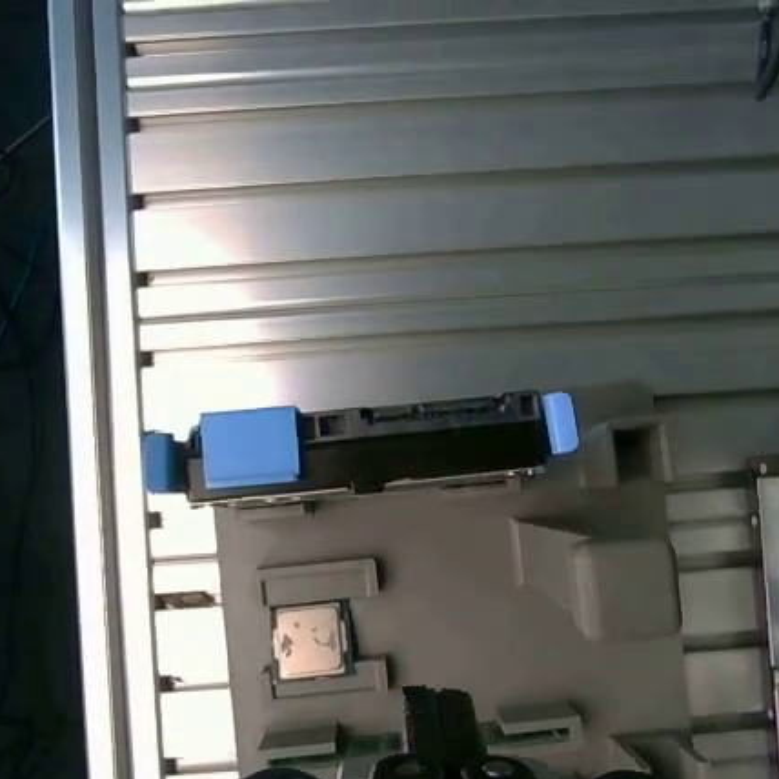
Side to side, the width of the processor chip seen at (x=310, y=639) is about 38 mm.
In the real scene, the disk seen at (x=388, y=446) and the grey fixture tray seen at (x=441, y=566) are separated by 159 mm, point to point.
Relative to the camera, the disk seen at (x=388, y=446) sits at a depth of 200 mm.
